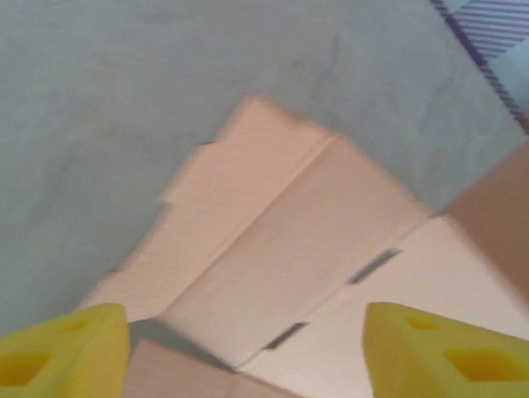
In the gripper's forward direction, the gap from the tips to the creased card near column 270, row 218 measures 4.6 cm.
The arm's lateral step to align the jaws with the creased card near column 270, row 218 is 0.8 cm right.
